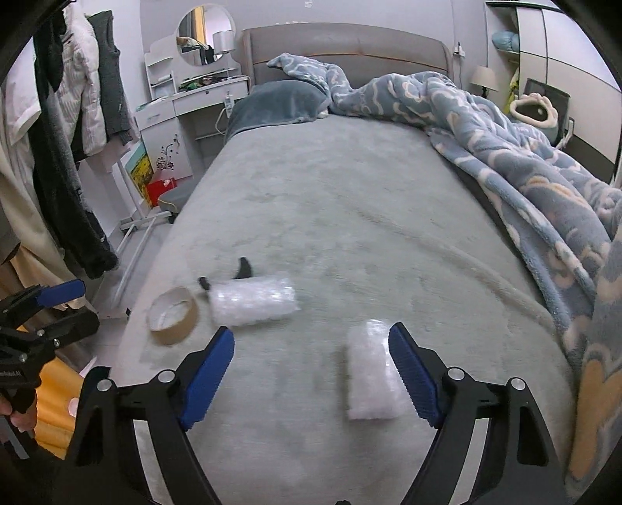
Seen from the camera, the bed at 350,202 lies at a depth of 30.9 cm.
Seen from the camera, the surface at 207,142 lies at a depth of 155.7 cm.
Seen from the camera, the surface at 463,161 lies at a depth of 35.8 cm.
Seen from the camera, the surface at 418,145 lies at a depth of 52.1 cm.
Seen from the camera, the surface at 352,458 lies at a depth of 10.0 cm.
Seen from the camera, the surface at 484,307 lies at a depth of 17.1 cm.
